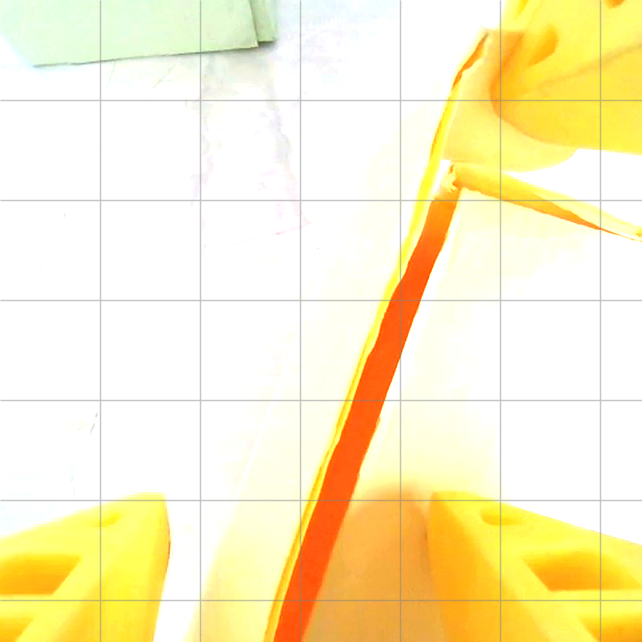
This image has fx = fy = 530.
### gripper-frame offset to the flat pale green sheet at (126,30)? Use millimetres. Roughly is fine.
66 left / 86 up / 167 forward

